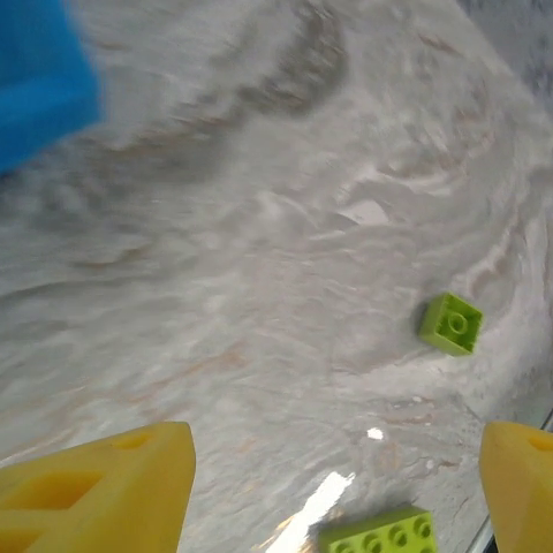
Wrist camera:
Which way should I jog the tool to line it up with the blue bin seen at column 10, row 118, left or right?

left

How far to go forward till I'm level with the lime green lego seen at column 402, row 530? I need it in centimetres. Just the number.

9.4

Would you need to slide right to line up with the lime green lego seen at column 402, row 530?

Yes

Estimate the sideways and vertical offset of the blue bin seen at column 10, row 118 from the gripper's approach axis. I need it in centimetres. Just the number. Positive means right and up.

[-14.1, 5.0]

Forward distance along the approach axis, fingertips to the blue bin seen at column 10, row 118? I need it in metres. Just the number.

0.134

